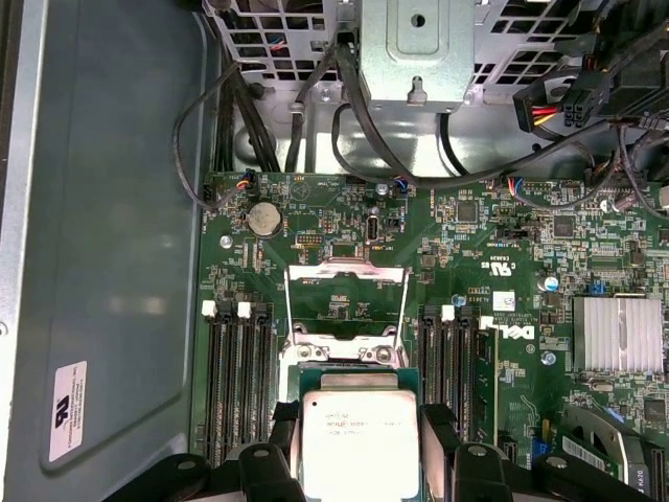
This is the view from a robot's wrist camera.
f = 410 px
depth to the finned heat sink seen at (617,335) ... 23 cm.
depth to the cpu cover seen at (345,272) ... 25 cm.
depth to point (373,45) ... 18 cm.
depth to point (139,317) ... 19 cm.
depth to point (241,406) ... 24 cm.
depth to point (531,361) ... 24 cm.
